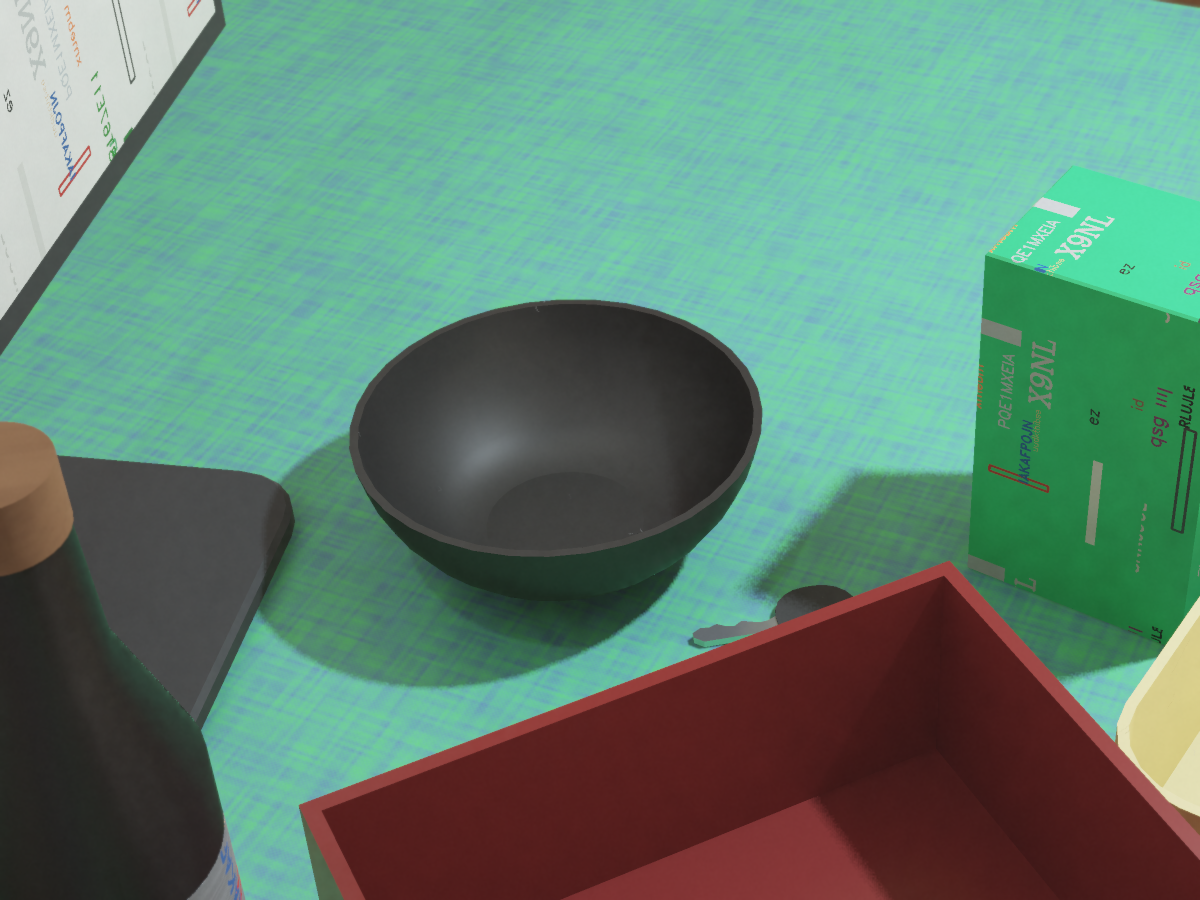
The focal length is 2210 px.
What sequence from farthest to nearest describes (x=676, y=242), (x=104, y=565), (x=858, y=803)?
(x=676, y=242)
(x=104, y=565)
(x=858, y=803)

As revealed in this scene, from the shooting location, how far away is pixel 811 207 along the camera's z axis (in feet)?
3.049

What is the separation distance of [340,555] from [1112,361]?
276 millimetres

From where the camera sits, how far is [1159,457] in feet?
2.208

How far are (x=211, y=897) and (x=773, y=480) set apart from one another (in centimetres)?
32.7

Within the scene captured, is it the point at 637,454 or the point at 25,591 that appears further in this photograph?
the point at 637,454

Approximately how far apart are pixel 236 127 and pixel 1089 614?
1.565ft

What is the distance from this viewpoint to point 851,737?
662 mm

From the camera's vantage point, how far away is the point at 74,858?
0.486m

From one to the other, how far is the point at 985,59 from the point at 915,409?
0.865 feet

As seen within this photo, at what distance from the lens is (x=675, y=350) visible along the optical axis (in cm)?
79.0

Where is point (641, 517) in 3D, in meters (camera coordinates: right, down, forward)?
(0.015, 0.024, 0.775)

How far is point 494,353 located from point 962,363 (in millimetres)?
180

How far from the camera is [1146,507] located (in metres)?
0.687

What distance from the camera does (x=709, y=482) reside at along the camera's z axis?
76.7 cm

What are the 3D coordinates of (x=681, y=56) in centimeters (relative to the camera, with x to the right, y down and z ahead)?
(3.8, -18.4, 103.6)

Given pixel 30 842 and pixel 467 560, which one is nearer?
pixel 30 842

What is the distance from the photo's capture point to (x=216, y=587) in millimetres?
752

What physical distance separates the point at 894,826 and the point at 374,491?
7.84 inches

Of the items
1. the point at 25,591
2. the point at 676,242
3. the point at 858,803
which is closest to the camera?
the point at 25,591

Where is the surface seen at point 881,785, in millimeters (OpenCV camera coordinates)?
(86, 102, 673)

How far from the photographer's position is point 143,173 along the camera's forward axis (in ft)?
3.229
